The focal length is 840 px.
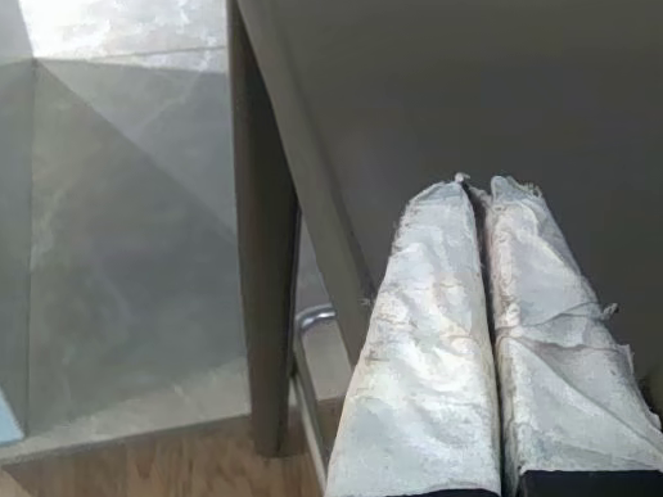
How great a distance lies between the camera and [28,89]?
1.163 metres

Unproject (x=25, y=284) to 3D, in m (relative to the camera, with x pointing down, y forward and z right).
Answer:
(0.039, 0.932, -0.330)

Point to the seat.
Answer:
(605, 10)

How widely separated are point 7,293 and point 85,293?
0.119m

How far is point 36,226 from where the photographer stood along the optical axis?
1019 mm

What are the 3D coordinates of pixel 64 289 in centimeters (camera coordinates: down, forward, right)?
(4.6, 95.7, -29.6)

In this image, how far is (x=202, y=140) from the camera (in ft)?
3.703

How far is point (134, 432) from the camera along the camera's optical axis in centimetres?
84.4

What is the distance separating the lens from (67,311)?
0.938 meters

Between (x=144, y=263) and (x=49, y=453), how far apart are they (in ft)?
0.815

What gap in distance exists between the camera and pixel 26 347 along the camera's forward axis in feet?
2.952

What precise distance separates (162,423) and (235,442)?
7.7cm

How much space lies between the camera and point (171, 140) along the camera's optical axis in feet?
3.693

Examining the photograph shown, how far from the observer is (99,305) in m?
0.945
